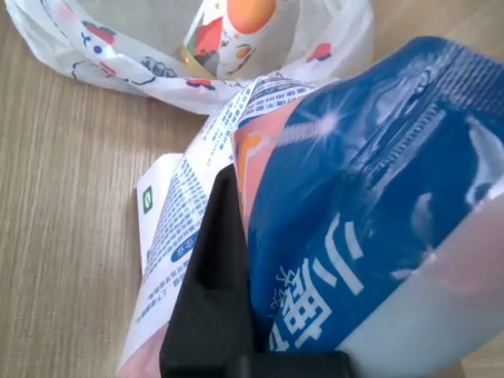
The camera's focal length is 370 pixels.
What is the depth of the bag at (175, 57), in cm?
32.7
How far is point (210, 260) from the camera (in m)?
0.08
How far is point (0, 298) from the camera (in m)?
0.22
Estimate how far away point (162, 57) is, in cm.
35.6
